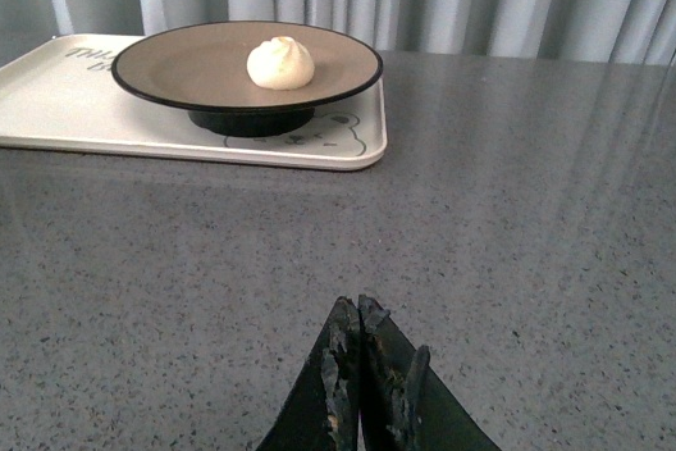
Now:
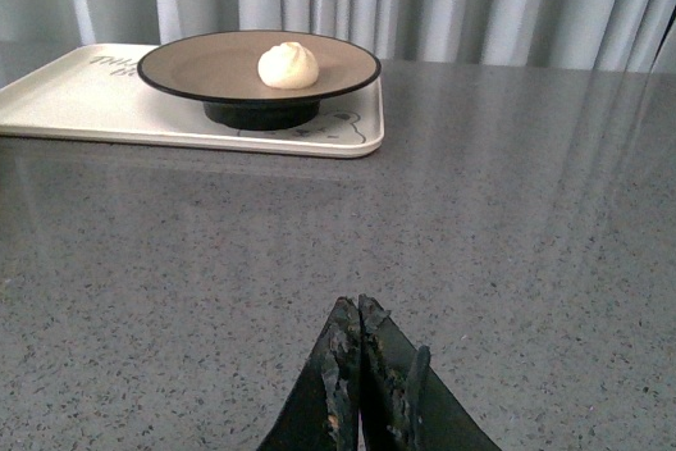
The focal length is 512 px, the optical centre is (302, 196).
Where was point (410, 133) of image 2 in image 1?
[415, 139]
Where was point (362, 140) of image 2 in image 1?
[363, 148]
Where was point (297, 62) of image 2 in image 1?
[290, 60]
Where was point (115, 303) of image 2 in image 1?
[75, 363]
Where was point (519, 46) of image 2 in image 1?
[530, 36]
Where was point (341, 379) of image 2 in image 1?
on the gripper
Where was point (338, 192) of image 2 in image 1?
[336, 214]
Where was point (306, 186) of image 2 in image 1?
[300, 206]
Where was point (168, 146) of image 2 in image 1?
[146, 157]
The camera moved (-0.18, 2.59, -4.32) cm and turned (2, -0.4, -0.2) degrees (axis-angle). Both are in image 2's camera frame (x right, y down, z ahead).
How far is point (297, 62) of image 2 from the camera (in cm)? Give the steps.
In image 1: (290, 60)
Lens distortion: small
Without the rotation = (290, 60) rotated by (-2, 0.4, 0.2) degrees = (294, 79)
Parallax in y = 79 − 62 = 17 px
Pixels from centre = 79 − 196 = -117 px
Depth = (focal length × move down − pixels from centre × move ahead) / parallax = (512 × 2.59 − (-117) × (-4.32)) / 17 = (1326.08 − 505.44) / 17 = 820.64 / 17 = 48.3 cm
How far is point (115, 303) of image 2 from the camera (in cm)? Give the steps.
In image 1: (75, 363)
Lens distortion: small
Without the rotation = (75, 363) rotated by (-2, 0.4, 0.2) degrees = (76, 382)
Parallax in y = 382 − 303 = 79 px
Pixels from centre = 382 − 196 = 186 px
Depth = (focal length × move down − pixels from centre × move ahead) / parallax = (512 × 2.59 − 186 × (-4.32)) / 79 = (1326.08 − (-803.52)) / 79 = 2129.6 / 79 = 27.0 cm
